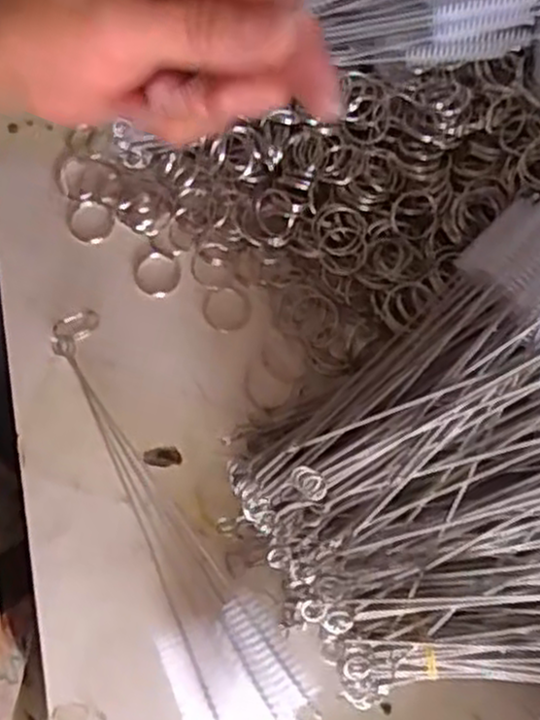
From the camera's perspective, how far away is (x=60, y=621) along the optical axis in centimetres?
34.6

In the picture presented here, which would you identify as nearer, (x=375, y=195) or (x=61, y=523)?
(x=61, y=523)

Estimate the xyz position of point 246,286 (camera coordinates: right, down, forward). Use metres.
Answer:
(-0.013, -0.039, 0.406)

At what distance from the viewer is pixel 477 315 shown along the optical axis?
1.153ft

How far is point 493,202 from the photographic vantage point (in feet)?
1.29

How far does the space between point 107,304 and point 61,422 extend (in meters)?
0.07

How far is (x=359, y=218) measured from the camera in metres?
0.40

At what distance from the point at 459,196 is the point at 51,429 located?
0.765 feet

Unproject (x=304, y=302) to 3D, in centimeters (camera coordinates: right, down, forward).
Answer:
(1.7, -3.0, 39.9)

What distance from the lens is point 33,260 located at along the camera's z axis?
1.315 feet

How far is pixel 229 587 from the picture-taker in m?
0.35

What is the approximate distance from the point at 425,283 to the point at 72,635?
0.756 feet

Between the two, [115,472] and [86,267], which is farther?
[86,267]

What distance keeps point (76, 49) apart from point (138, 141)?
0.18 metres

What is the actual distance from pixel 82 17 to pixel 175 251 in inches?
7.19

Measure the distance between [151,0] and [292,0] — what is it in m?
0.04

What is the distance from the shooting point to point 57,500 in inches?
14.29

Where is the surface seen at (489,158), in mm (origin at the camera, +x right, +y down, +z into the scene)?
(111, -103, 395)

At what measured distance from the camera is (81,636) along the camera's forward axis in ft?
1.13

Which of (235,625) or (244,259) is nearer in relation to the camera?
(235,625)

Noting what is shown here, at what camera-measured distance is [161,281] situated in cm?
40.2
